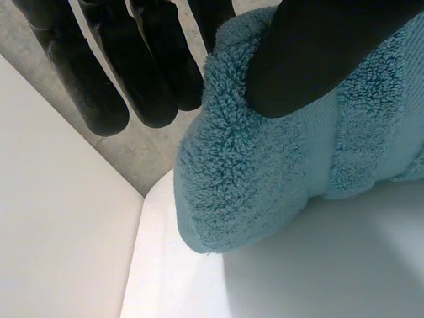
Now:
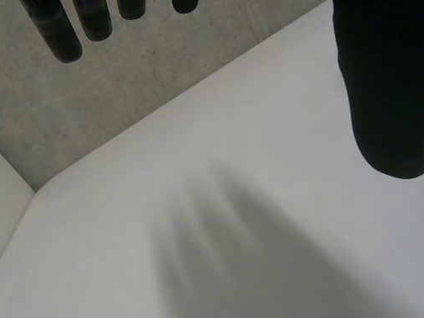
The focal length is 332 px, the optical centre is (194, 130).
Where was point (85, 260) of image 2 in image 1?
[238, 266]
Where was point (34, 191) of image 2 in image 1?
[143, 196]
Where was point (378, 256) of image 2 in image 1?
out of view
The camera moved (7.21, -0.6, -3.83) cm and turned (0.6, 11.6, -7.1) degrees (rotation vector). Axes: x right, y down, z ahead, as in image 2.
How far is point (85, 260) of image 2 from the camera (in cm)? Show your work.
Same point in image 1: (238, 266)
Lens distortion: small
Without the rotation = (238, 266) rotated by (-0.6, -11.6, 7.1) degrees = (153, 270)
Parallax in x = 153 - 85 = 68 px
Pixels from centre = 153 - 194 = -41 px
Depth = (focal length * move right - pixels from centre * move ahead) / parallax = (332 * 7.21 - (-41) * (-3.83)) / 68 = (2393.72 - 157.03) / 68 = 2236.69 / 68 = 32.9 cm
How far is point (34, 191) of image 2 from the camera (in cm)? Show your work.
Same point in image 1: (143, 196)
Lens distortion: small
Without the rotation = (143, 196) rotated by (-0.6, -11.6, 7.1) degrees = (62, 192)
Parallax in x = 62 - 34 = 28 px
Pixels from centre = 62 - 194 = -132 px
Depth = (focal length * move right - pixels from centre * move ahead) / parallax = (332 * 7.21 - (-132) * (-3.83)) / 28 = (2393.72 - 505.56) / 28 = 1888.16 / 28 = 67.4 cm
